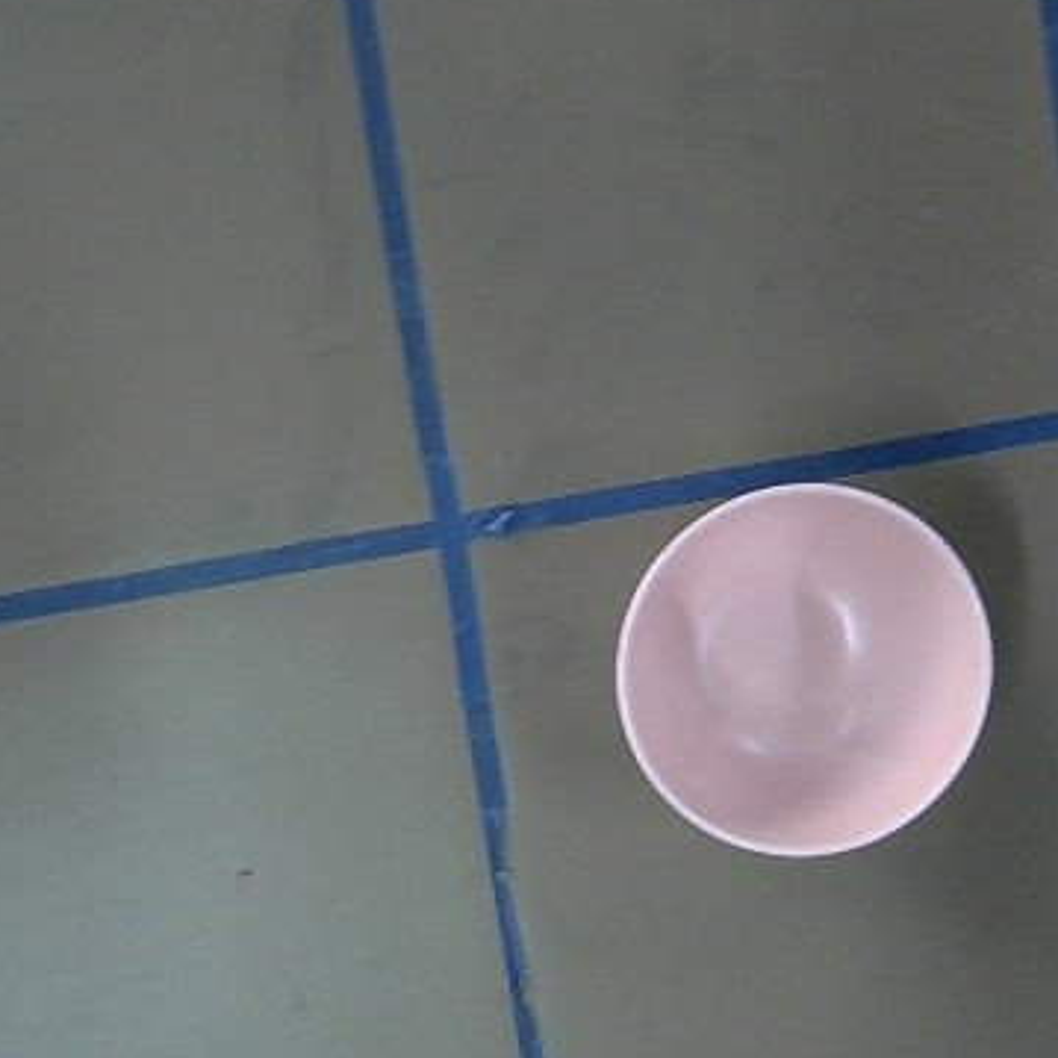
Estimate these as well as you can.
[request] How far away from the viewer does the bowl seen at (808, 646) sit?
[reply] 48.4 cm
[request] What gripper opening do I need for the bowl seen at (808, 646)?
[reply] 11.9 cm
